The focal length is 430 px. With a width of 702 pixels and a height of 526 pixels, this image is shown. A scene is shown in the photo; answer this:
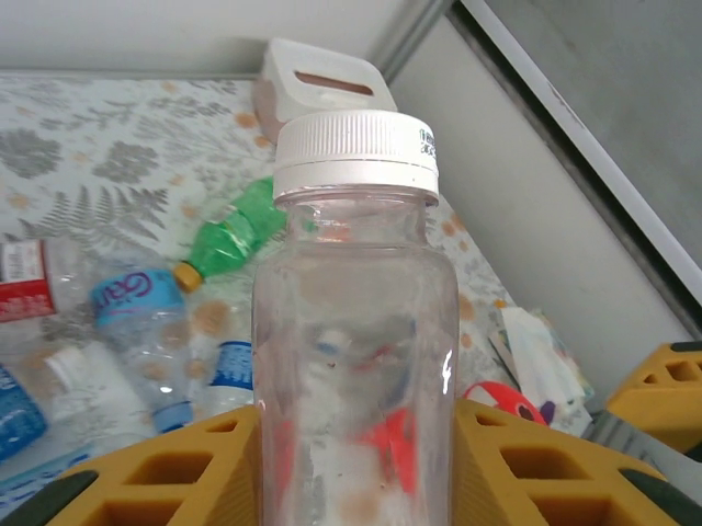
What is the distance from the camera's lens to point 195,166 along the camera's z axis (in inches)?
20.65

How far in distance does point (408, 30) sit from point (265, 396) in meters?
0.834

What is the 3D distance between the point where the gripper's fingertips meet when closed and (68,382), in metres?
0.312

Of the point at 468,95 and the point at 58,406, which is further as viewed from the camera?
the point at 468,95

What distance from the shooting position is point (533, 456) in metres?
0.071

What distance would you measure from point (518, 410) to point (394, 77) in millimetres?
650

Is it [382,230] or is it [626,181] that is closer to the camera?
[382,230]

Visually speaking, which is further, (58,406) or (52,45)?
(52,45)

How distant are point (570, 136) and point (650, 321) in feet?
1.061

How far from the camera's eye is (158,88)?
0.553 metres

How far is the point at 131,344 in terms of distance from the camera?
15.43 inches

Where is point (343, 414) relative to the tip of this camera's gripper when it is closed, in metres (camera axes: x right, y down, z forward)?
(-0.002, -0.008, -0.017)

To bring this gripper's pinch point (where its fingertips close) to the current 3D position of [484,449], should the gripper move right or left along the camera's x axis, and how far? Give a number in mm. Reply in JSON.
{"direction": "right", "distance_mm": 20}

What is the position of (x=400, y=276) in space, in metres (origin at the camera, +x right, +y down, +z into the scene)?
(0.010, 0.003, 0.082)

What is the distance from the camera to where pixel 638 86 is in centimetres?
60.7

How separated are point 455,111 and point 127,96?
1.902 feet

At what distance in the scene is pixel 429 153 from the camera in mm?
95

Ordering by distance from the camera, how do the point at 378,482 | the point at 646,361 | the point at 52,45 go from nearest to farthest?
the point at 378,482 < the point at 646,361 < the point at 52,45

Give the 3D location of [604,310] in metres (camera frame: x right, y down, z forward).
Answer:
(0.442, 0.081, 0.732)

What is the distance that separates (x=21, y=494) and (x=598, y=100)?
0.799m

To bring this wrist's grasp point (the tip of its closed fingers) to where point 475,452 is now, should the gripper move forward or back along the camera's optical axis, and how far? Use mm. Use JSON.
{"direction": "back", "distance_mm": 25}

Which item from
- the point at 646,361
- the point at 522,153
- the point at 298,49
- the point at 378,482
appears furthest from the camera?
the point at 522,153

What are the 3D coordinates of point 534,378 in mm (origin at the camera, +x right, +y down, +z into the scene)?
(257, 157, 586)

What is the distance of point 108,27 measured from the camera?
520 millimetres

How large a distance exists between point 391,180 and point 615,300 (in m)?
0.773

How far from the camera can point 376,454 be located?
7.7 centimetres

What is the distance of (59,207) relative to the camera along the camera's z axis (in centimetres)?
41.9
